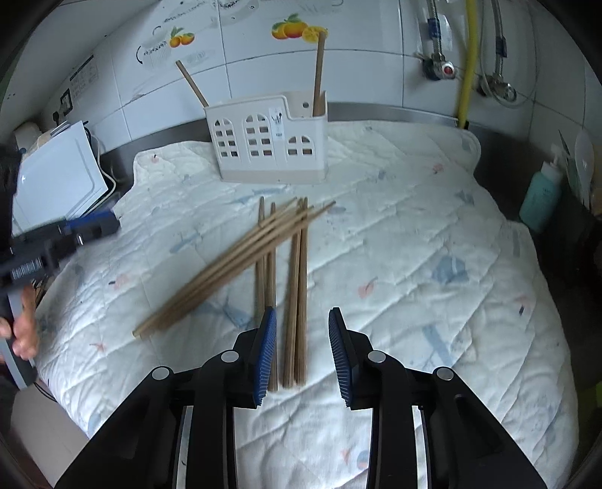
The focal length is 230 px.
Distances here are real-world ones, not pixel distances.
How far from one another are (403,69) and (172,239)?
1.543 feet

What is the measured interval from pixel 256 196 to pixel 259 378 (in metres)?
0.299

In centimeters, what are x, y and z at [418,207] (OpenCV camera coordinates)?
(16.2, -6.6, 28.3)

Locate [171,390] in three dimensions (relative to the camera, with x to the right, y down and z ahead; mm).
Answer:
(-42, 44, 57)

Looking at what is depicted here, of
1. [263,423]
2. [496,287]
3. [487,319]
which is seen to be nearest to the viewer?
[263,423]

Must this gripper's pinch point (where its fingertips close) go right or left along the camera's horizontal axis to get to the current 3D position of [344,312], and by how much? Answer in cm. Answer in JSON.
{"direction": "right", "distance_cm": 3.5}

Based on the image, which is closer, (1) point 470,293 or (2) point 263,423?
(2) point 263,423

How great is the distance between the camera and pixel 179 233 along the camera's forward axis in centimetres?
28.7

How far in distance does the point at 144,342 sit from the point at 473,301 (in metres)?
0.313

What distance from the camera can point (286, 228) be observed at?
0.267m

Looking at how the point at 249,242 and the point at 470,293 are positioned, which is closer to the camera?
the point at 470,293

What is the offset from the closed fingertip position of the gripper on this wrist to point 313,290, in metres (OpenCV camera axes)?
(0.010, -0.006, 0.075)

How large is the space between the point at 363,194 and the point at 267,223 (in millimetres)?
144

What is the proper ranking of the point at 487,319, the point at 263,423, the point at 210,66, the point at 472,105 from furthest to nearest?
the point at 210,66, the point at 472,105, the point at 487,319, the point at 263,423

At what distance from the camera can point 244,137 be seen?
0.315 meters

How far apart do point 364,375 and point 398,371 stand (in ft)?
0.040

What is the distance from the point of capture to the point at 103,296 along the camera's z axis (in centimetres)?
21.3

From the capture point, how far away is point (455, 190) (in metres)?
0.313

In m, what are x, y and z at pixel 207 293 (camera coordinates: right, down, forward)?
(-0.090, 0.037, 0.209)

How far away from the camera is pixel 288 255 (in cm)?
23.9

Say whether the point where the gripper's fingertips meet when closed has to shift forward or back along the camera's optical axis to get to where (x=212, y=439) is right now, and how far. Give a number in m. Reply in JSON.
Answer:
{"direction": "back", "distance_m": 0.088}

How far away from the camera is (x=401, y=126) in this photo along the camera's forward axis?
13.05 inches

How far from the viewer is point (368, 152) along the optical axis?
376mm

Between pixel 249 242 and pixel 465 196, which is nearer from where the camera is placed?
pixel 249 242

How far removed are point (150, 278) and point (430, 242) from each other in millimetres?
325

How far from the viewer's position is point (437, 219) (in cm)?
26.2

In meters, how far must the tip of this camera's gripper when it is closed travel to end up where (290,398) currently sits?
0.064
